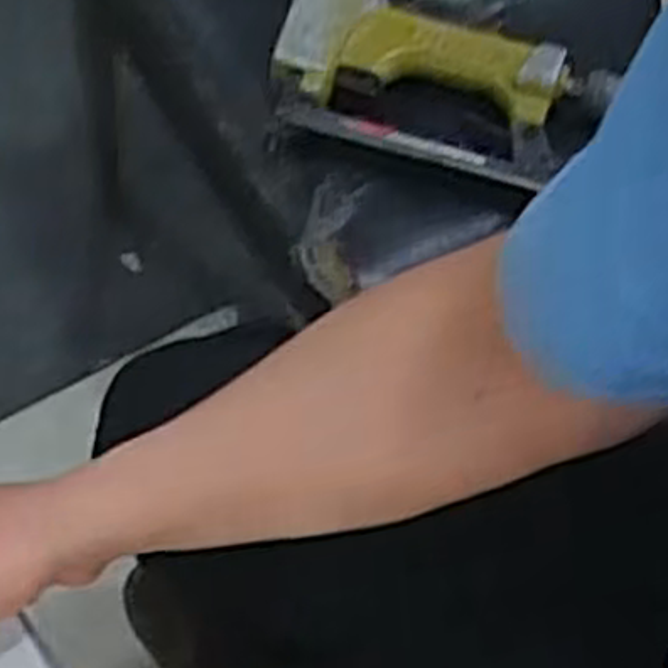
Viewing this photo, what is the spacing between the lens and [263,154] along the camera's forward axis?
2.525ft

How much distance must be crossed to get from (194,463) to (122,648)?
21.74 inches

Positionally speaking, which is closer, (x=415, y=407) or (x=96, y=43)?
(x=415, y=407)

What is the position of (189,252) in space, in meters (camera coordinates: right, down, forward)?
(-0.139, -0.079, 1.218)

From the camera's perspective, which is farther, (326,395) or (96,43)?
(96,43)

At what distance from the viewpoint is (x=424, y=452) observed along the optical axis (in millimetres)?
542

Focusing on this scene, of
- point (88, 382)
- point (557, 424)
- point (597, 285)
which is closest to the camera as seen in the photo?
point (597, 285)

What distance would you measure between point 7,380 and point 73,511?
2.125 feet

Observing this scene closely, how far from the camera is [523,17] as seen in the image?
31.81 inches

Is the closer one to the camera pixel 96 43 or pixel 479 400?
pixel 479 400

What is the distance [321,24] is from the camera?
753mm

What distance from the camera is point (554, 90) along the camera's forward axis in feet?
2.455

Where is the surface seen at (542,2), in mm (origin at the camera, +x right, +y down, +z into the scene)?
(129, -205, 815)

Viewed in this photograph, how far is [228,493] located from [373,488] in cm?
6.6

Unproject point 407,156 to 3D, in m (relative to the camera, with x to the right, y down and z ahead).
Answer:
(0.042, -0.102, 0.742)

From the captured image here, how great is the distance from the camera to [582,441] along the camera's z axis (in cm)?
52.2

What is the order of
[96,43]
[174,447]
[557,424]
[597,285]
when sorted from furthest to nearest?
[96,43] → [174,447] → [557,424] → [597,285]

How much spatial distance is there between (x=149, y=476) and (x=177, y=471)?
1.5 centimetres

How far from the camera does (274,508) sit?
1.864ft

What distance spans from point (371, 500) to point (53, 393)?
0.694m

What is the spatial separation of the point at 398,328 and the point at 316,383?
0.046 metres

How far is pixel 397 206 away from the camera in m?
0.745

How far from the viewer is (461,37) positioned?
0.775 meters
